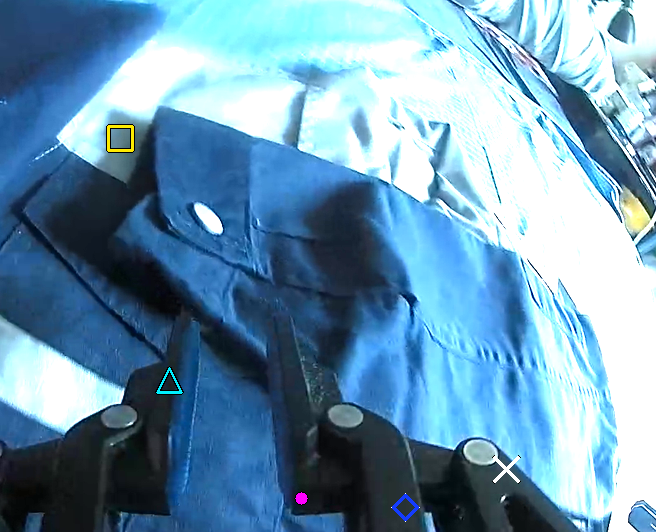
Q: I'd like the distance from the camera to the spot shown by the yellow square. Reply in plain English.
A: Approximately 0.216 m.
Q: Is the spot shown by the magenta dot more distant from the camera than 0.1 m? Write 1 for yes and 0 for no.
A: 0
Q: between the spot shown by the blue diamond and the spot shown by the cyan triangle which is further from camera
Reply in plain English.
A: The spot shown by the cyan triangle is the farther one.
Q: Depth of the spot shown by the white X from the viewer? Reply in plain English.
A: 0.073 m or so.
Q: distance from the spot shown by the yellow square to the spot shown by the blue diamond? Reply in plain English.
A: My estimate is 0.227 m.
